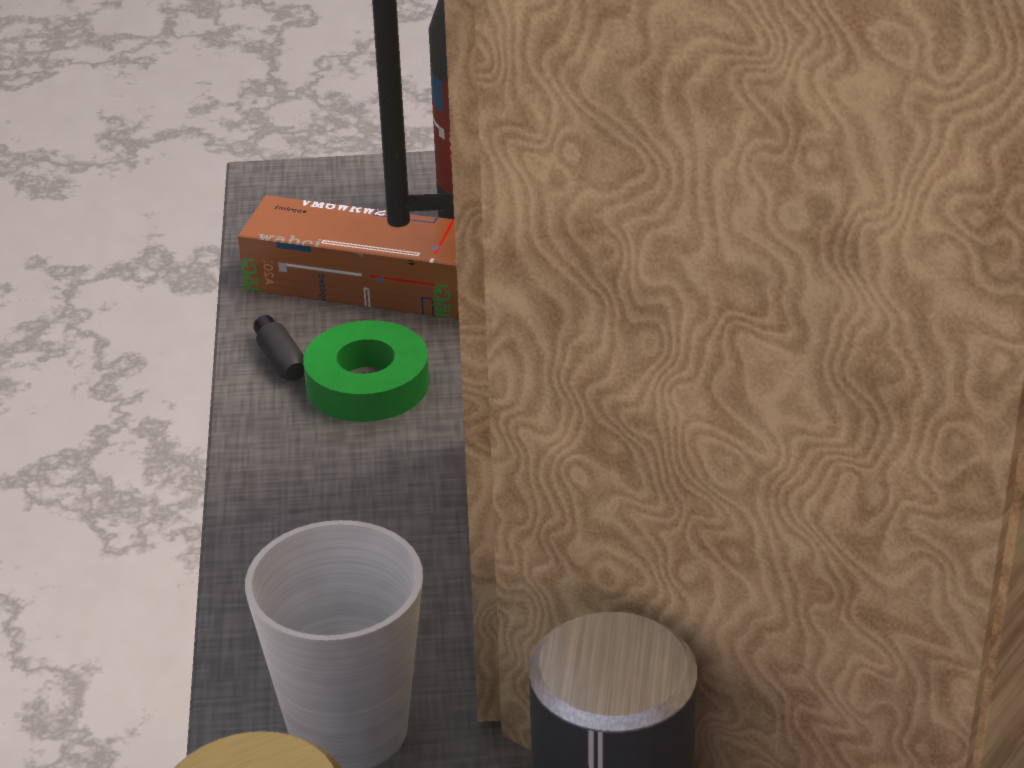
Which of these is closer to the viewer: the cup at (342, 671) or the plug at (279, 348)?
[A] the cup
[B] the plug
A
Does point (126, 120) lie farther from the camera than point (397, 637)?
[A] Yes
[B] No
A
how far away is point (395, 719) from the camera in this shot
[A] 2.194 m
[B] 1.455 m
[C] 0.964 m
C
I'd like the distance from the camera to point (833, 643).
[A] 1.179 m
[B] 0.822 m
B
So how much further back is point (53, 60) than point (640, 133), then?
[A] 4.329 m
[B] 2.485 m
B
